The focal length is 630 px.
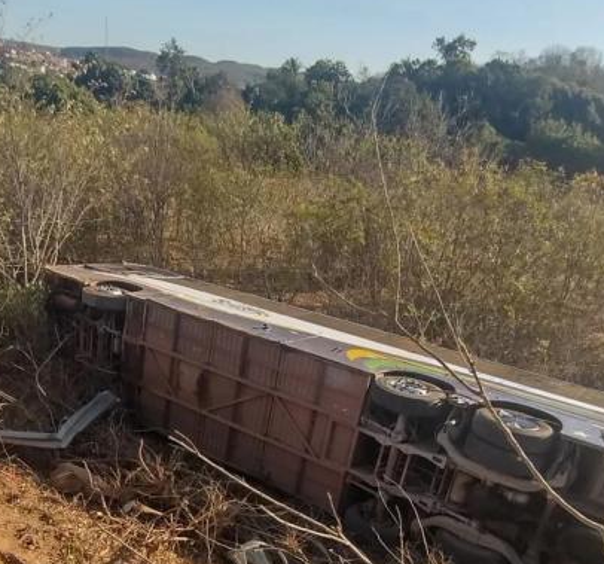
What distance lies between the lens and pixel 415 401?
5918 mm

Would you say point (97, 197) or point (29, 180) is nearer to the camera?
point (29, 180)

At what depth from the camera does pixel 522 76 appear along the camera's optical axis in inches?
1466

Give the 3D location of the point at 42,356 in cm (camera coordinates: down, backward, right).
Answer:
(102, -836, -355)

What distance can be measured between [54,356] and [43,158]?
5100mm

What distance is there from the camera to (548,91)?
35.9 meters

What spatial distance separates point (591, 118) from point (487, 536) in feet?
116

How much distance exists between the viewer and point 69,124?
496 inches

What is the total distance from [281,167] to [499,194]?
19.5 ft

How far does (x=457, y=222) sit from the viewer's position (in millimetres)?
11098

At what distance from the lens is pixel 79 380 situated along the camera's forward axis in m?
8.02

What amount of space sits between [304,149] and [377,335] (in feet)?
29.8

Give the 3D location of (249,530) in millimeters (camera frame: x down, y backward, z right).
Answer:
(2447, -6169, -525)

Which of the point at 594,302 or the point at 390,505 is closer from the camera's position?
the point at 390,505

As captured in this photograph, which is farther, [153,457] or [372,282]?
[372,282]

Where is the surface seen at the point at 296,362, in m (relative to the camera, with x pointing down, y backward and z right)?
(0.84, -6.61, -0.06)

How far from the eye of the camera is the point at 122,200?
531 inches

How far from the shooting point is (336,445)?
21.1 feet

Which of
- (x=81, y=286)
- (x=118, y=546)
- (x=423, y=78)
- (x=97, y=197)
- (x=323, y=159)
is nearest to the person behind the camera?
(x=118, y=546)

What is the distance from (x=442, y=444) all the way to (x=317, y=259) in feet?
24.9

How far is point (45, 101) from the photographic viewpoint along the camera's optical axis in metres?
13.8

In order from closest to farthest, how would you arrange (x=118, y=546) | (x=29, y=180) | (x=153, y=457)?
1. (x=118, y=546)
2. (x=153, y=457)
3. (x=29, y=180)

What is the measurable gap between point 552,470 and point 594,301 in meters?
6.63
